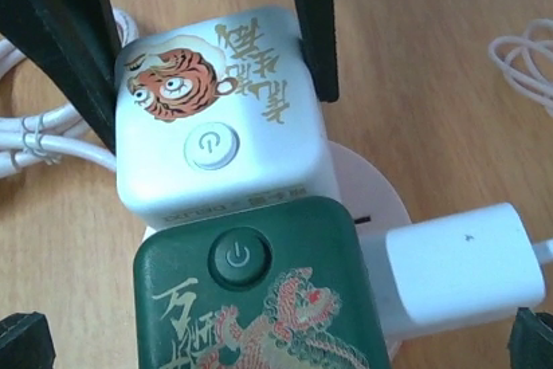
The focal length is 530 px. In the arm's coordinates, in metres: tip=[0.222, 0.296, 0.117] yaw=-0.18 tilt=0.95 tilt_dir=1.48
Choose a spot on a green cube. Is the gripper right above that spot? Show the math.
Green cube: pixel (259, 354)
Spot straight below the gripper: (291, 357)
Gap right in the picture ≈ -0.006 m
Gap up in the picture ≈ 0.001 m
Picture right, in the arm's axes = (cos(yaw), sin(yaw)) = (cos(-0.18), sin(-0.18)) = (0.984, -0.179)
Picture up, in the arm's axes = (-sin(yaw), cos(yaw)) = (0.179, 0.984)
Move = gap right · picture right + gap up · picture up = -0.006 · (0.984, -0.179) + 0.001 · (0.179, 0.984) = (-0.006, 0.002) m
Goal = tip + move = (0.222, 0.296) + (-0.006, 0.002) = (0.216, 0.298) m
Length of the move = √((-0.006)² + 0.002²) = 0.006 m
Lined up (within 0.02 m)? 0.006 < 0.02, so yes
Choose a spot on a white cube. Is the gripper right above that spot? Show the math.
White cube: pixel (219, 126)
Spot straight below the gripper: (291, 357)
Gap right in the picture ≈ -0.017 m
Gap up in the picture ≈ 0.056 m
Picture right, in the arm's axes = (cos(yaw), sin(yaw)) = (cos(-0.18), sin(-0.18)) = (0.984, -0.179)
Picture up, in the arm's axes = (-sin(yaw), cos(yaw)) = (0.179, 0.984)
Move = gap right · picture right + gap up · picture up = -0.017 · (0.984, -0.179) + 0.056 · (0.179, 0.984) = (-0.007, 0.058) m
Goal = tip + move = (0.222, 0.296) + (-0.007, 0.058) = (0.215, 0.354) m
Length of the move = √((-0.007)² + 0.058²) = 0.058 m
Lined up (within 0.02 m)? 0.058 ≥ 0.02, so no
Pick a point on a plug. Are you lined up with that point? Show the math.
Plug: pixel (465, 267)
Spot straight below the gripper: (291, 357)
Gap right in the picture ≈ 0.043 m
Gap up in the picture ≈ 0.022 m
Picture right, in the arm's axes = (cos(yaw), sin(yaw)) = (cos(-0.18), sin(-0.18)) = (0.984, -0.179)
Picture up, in the arm's axes = (-sin(yaw), cos(yaw)) = (0.179, 0.984)
Move = gap right · picture right + gap up · picture up = 0.043 · (0.984, -0.179) + 0.022 · (0.179, 0.984) = (0.046, 0.014) m
Goal = tip + move = (0.222, 0.296) + (0.046, 0.014) = (0.268, 0.310) m
Length of the move = √(0.046² + 0.014²) = 0.048 m
Lined up (within 0.02 m)? 0.048 ≥ 0.02, so no
